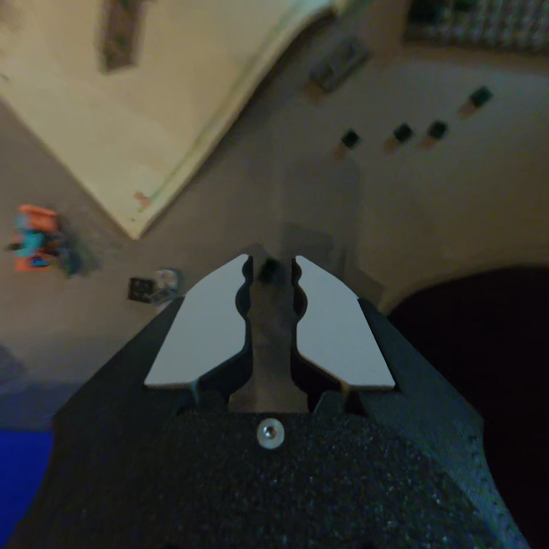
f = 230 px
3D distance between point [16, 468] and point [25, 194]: 18.1 centimeters
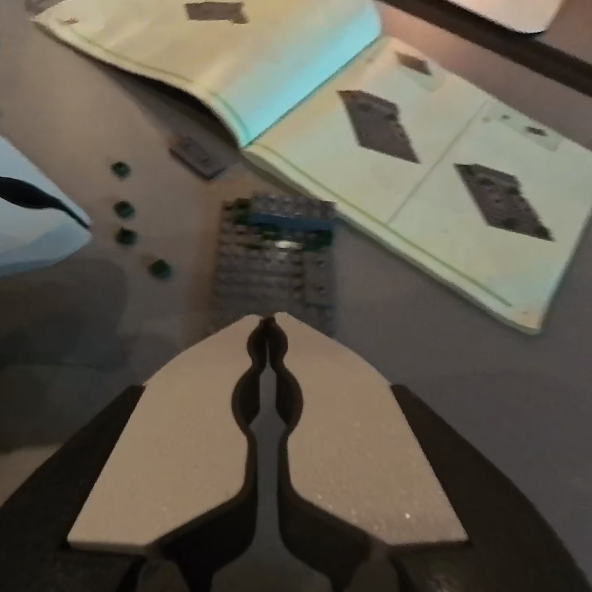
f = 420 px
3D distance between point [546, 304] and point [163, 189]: 22.8 centimeters
